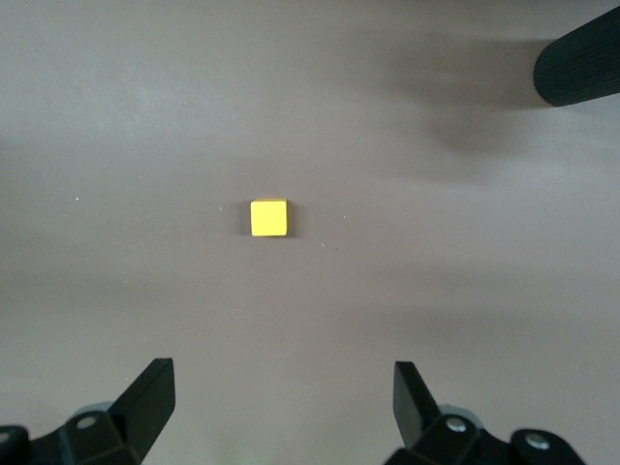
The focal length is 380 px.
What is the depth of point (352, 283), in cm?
60.4
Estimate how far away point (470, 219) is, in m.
0.587
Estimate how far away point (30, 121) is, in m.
0.555
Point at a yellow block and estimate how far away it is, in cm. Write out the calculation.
Pixel: (267, 212)
Edge pixels: (269, 199), (269, 235)
Size in the image = 235 - 199 = 36 px
Actual size ≈ 5.2 cm
Depth = focal length × actual size / size in the image = 380 × 5.2 / 36 = 54.9 cm
